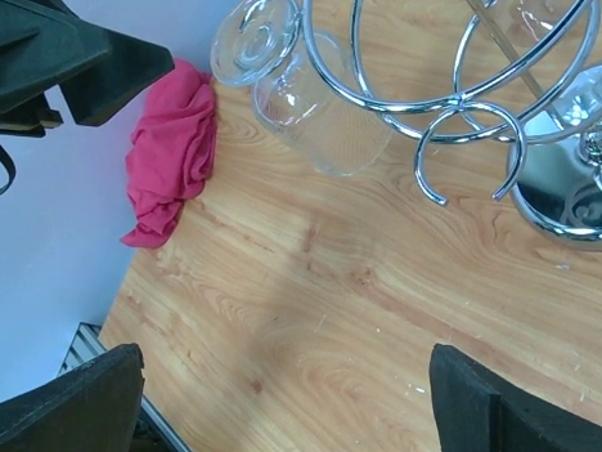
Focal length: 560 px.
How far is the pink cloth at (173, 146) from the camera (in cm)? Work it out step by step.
Real span ≈ 25.7 cm
Opposite edges: (148, 247), (193, 67)
Span in the image = √((193 - 148)² + (247 - 67)²) = 186 px
Depth = focal length · real span / span in the image = 560 · 25.7 / 186 = 77.4 cm
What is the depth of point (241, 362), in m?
0.622
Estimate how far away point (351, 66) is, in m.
0.335
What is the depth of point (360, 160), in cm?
36.6
